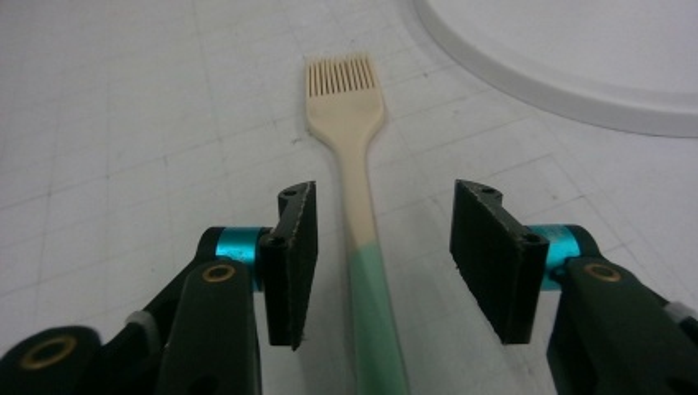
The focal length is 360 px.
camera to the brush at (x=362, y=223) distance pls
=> around 12.3 cm
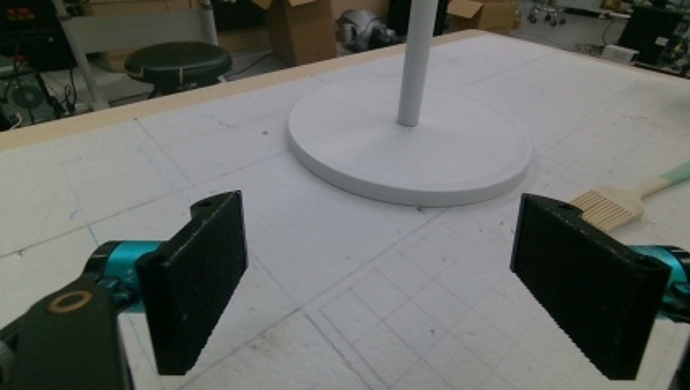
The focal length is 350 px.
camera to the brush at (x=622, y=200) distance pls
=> around 23.6 cm
